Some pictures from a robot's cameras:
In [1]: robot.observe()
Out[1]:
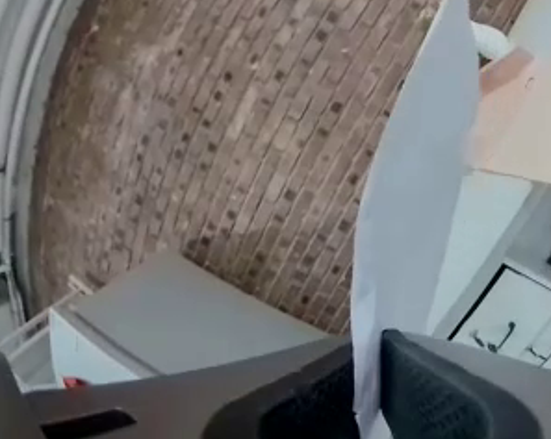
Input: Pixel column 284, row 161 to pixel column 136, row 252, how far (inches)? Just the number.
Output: 34.8
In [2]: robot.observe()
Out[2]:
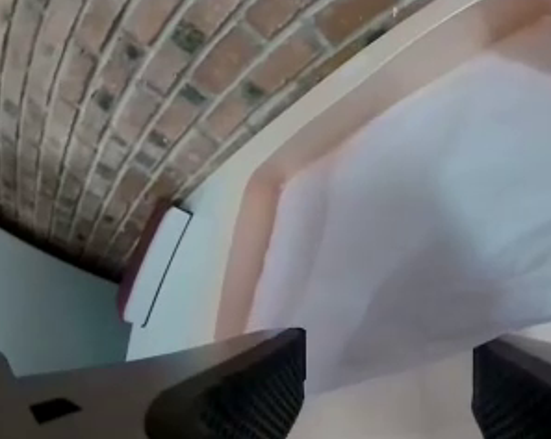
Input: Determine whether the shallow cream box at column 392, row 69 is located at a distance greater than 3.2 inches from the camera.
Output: yes
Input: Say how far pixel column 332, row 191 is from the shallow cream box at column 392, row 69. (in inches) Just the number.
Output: 4.3
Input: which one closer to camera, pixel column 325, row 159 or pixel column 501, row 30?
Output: pixel column 501, row 30
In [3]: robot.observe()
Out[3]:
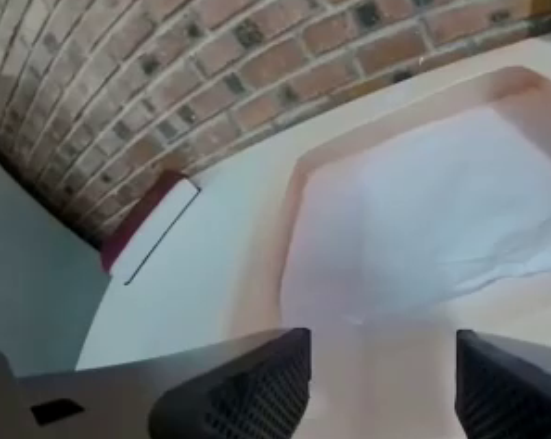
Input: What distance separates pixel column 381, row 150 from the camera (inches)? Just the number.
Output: 11.7
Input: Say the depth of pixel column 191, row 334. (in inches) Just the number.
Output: 12.8
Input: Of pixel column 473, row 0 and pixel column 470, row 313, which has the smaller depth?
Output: pixel column 470, row 313
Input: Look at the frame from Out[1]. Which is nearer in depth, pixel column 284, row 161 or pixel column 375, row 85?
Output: pixel column 375, row 85
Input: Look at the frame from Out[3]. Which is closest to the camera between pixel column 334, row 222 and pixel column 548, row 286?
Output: pixel column 548, row 286
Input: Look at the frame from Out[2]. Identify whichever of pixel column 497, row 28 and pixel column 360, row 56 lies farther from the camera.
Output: pixel column 360, row 56
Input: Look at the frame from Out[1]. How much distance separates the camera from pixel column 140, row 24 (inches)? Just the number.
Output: 45.0
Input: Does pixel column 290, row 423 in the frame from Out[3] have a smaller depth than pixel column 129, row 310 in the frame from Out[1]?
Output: yes
